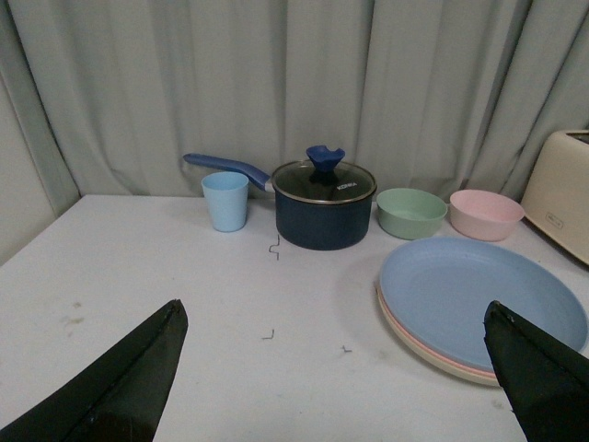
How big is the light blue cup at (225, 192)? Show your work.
Actual span ≈ 10.3 cm
Opposite edges: (225, 171), (225, 231)
Apparent span = 231 - 171 = 60 px
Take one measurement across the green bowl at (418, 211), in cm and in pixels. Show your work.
Actual span ≈ 11.1 cm
Opposite edges: (378, 213), (445, 213)
Apparent span = 445 - 378 = 67 px
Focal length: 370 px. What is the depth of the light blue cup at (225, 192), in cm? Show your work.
Distance = focal length · actual span / apparent span = 370 · 10.3 / 60 = 63.5 cm
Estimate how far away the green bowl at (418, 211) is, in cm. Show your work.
Distance = focal length · actual span / apparent span = 370 · 11.1 / 67 = 61.3 cm
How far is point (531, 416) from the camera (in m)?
0.08
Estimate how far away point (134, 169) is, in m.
0.68
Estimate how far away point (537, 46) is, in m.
0.56
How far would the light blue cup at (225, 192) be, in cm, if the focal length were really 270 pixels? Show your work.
Distance = focal length · actual span / apparent span = 270 · 10.3 / 60 = 46.4 cm
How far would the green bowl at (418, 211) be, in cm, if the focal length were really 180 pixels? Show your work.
Distance = focal length · actual span / apparent span = 180 · 11.1 / 67 = 29.8 cm
